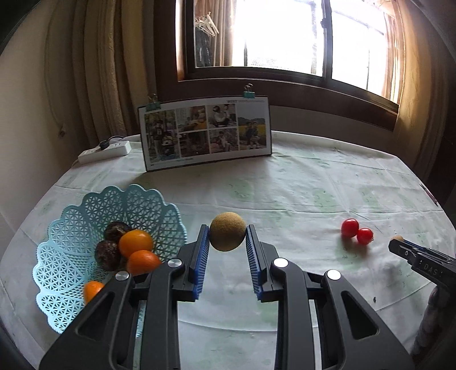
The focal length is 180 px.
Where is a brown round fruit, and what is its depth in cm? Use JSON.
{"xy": [227, 230], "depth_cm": 11.4}
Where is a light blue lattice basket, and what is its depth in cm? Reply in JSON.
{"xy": [81, 226], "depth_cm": 19.2}
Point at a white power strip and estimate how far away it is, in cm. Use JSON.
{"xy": [121, 148], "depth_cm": 42.7}
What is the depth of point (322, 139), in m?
0.461
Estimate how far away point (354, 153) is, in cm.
43.9
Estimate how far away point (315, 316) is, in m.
0.128
